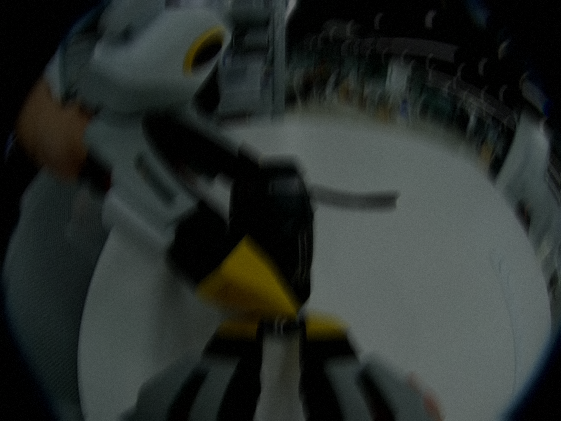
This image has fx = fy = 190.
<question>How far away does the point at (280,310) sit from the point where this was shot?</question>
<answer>3.4 inches</answer>
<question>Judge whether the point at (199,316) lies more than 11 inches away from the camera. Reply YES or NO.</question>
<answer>NO</answer>
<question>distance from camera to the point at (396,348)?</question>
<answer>4.1 inches</answer>
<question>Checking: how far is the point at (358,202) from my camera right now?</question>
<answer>8.4 inches</answer>
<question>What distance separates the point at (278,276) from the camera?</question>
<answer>3.8 inches</answer>
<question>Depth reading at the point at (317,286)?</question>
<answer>5.8 inches</answer>
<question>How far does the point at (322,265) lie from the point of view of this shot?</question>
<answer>6.3 inches</answer>
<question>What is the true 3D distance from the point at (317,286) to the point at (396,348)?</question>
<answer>3.6 inches</answer>
